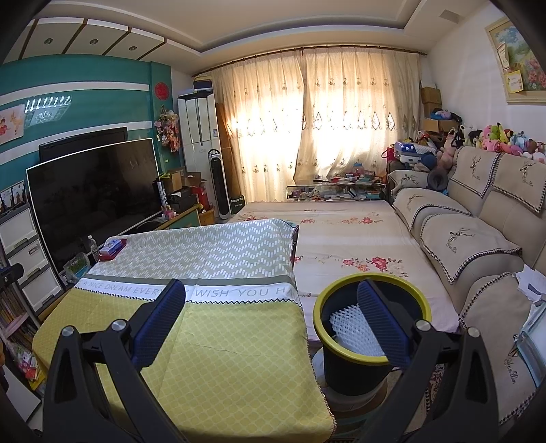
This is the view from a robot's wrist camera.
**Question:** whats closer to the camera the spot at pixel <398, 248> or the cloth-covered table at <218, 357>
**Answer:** the cloth-covered table at <218, 357>

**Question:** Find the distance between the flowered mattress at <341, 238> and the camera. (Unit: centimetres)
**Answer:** 157.6 cm

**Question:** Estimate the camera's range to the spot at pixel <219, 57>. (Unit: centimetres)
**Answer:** 222.0 cm

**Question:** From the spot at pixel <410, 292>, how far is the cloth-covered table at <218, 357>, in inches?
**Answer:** 15.0 in

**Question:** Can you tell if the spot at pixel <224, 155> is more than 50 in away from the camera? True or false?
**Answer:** true

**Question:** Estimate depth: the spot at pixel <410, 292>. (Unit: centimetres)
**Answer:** 34.9 cm

